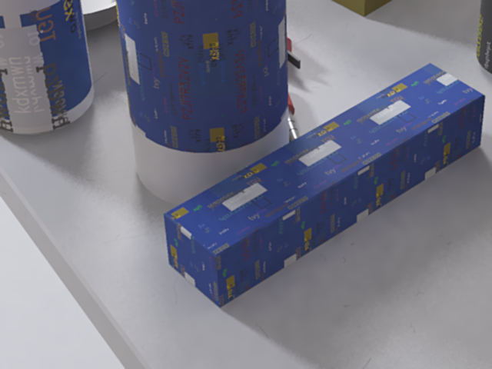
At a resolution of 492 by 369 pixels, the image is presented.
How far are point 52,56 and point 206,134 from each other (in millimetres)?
113

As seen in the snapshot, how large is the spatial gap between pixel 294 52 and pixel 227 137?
157 mm

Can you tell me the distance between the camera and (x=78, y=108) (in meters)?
0.77

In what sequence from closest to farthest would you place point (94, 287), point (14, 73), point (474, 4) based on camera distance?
point (94, 287)
point (14, 73)
point (474, 4)

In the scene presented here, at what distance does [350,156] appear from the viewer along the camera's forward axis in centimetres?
68.3

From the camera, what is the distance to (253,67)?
660mm

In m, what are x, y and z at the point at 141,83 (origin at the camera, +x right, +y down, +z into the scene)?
(-0.054, -0.052, 0.672)

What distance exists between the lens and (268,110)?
686 millimetres

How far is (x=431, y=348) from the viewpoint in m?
0.63

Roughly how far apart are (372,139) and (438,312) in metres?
0.10

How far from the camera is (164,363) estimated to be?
0.63 metres

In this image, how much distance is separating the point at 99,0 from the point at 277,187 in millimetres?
262

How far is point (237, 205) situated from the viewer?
2.156 feet

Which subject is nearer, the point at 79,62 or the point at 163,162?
the point at 163,162

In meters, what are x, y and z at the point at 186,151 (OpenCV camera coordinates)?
(-0.031, -0.018, 0.686)

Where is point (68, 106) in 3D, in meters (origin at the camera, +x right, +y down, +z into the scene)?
(-0.103, -0.045, 0.757)

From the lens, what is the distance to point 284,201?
65.8 cm

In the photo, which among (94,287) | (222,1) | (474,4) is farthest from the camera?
(474,4)

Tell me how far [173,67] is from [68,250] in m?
0.12

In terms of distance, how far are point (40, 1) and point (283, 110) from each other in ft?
0.47

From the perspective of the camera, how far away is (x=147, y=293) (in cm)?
66.5

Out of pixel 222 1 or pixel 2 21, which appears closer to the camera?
pixel 222 1

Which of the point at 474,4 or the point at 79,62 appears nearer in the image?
the point at 79,62
